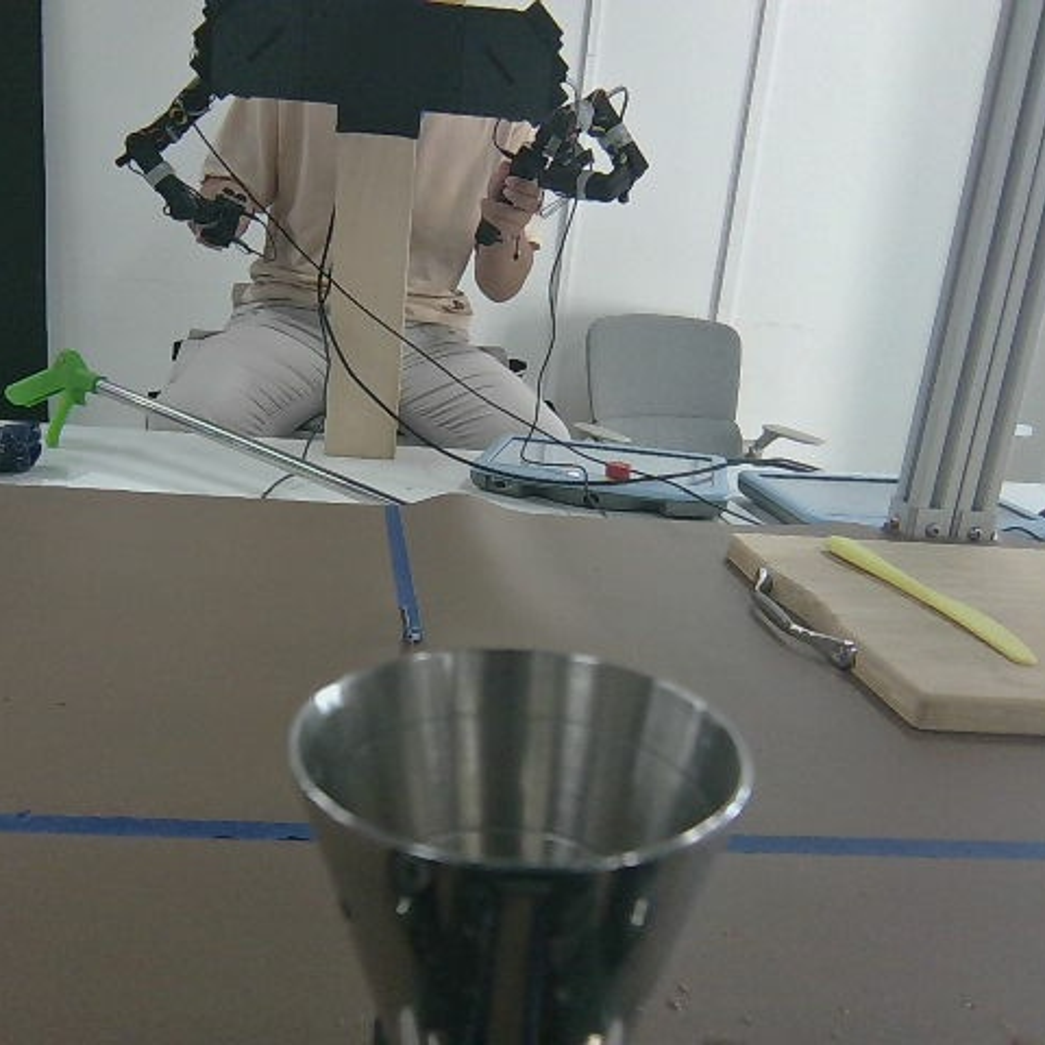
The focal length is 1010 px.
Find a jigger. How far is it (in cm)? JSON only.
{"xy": [541, 876], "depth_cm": 17.0}
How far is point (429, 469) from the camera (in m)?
1.28
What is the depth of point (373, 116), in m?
1.21
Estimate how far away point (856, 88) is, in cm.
251.5
